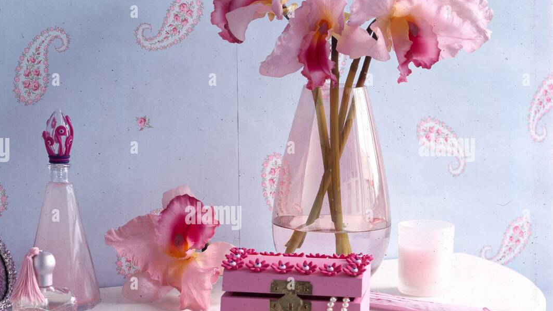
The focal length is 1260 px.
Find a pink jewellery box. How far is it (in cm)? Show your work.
Pixel: (292, 294)
Edges: (221, 298), (368, 292)
Span in the image = sqrt((368 - 221)^2 + (298 - 292)^2) = 147 px
True span ≈ 15.7 cm
Distance = focal length * true span / span in the image = 1260 * 15.7 / 147 = 134.6 cm
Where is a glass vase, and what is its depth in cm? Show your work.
Pixel: (332, 179)
Edges: (332, 253), (334, 85)
Span in the image = sqrt((334 - 332)^2 + (253 - 85)^2) = 168 px
True span ≈ 19.4 cm
Distance = focal length * true span / span in the image = 1260 * 19.4 / 168 = 145.5 cm
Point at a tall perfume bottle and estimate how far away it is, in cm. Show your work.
Pixel: (65, 218)
Edges: (50, 116), (78, 310)
Span in the image = sqrt((78 - 50)^2 + (310 - 116)^2) = 196 px
True span ≈ 22.6 cm
Distance = focal length * true span / span in the image = 1260 * 22.6 / 196 = 145.3 cm
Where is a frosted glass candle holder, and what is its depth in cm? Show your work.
Pixel: (425, 257)
Edges: (423, 297), (426, 220)
Span in the image = sqrt((426 - 423)^2 + (297 - 220)^2) = 77 px
True span ≈ 9.0 cm
Distance = focal length * true span / span in the image = 1260 * 9.0 / 77 = 147.3 cm
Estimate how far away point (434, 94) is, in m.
1.678
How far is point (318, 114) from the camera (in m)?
1.464
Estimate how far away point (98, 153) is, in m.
1.570
